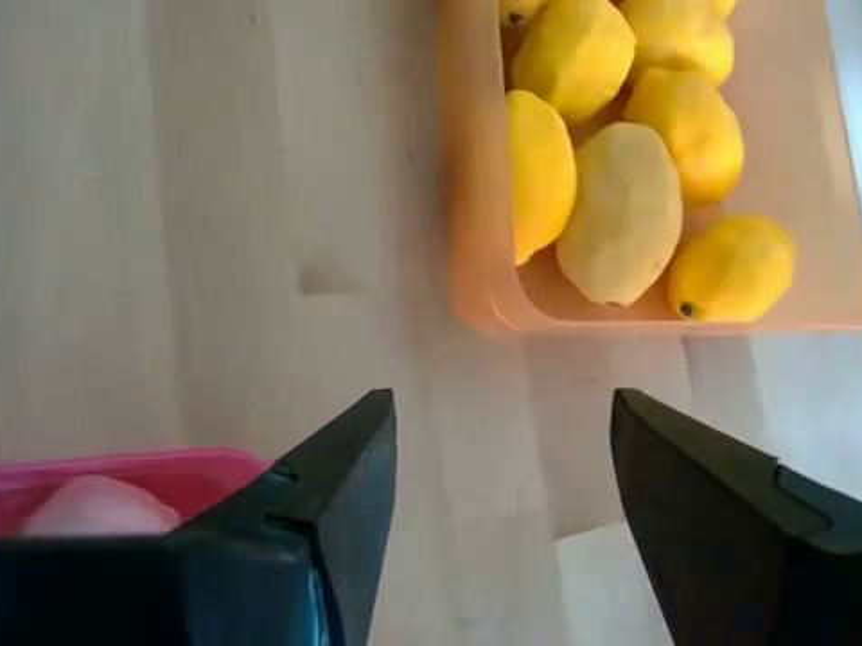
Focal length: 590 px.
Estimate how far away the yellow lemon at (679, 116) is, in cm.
28.7
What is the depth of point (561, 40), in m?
0.249
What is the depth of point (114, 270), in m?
0.207
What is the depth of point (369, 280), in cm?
24.3
